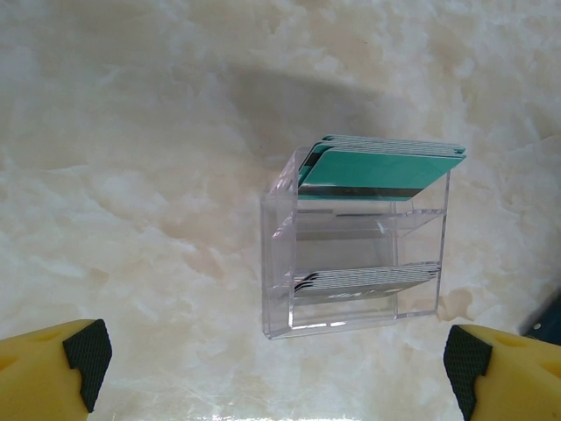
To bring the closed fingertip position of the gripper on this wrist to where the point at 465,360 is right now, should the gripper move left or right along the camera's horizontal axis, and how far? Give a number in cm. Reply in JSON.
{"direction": "right", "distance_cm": 4.7}

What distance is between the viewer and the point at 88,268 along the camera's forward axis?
20.6 cm

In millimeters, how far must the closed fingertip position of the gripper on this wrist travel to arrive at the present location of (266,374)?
159

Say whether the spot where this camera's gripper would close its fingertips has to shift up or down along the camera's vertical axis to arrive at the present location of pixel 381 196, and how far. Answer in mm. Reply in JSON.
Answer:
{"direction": "up", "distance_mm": 45}

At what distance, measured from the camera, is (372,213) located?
26.4 centimetres

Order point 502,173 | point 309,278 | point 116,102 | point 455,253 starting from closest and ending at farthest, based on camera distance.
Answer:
point 309,278, point 116,102, point 455,253, point 502,173

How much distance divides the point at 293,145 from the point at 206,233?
8.8cm

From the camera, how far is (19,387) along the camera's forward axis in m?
0.06

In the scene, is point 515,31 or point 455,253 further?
point 515,31

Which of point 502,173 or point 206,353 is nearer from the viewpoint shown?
point 206,353

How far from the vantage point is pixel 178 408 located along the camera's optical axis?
215mm

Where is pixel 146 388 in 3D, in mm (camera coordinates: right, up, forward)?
(-79, -108, 211)

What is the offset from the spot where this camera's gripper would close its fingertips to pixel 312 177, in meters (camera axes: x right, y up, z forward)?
(0.020, 0.054, 0.097)

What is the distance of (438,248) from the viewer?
281 mm

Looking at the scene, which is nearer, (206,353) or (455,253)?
(206,353)

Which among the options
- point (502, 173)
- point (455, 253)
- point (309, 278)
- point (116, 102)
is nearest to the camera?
point (309, 278)

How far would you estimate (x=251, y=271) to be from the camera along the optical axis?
23.4cm

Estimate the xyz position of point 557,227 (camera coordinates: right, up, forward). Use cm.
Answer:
(26.9, -1.3, 32.4)

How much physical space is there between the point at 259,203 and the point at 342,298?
0.09 metres

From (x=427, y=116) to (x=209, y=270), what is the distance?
21.5 cm

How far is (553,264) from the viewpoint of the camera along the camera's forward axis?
0.32m

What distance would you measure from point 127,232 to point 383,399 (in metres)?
0.22

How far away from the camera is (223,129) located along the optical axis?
0.23 metres

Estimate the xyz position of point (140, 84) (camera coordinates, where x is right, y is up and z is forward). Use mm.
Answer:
(-86, 83, 221)

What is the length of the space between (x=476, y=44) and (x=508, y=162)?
0.11m

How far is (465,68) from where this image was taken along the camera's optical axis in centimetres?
30.1

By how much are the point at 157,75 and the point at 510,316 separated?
0.34m
